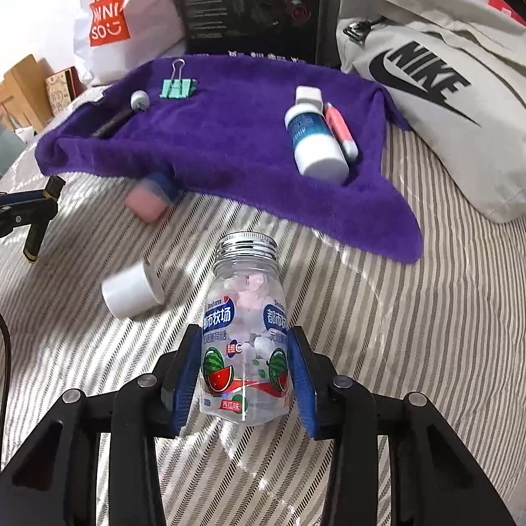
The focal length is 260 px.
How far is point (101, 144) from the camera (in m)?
0.187
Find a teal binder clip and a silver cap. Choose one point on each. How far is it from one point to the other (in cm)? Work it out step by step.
Teal binder clip: pixel (175, 88), depth ≈ 25.5 cm
Silver cap: pixel (236, 245), depth ≈ 11.8 cm
Difference in the image plane ≈ 22.5 cm
Depth difference = 25.5 − 11.8 = 13.7 cm
Distance = √(difference in the image plane² + depth difference²) = √(22.5² + 13.7²) = 26.3 cm
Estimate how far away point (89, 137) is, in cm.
22.9
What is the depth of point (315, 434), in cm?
6.3
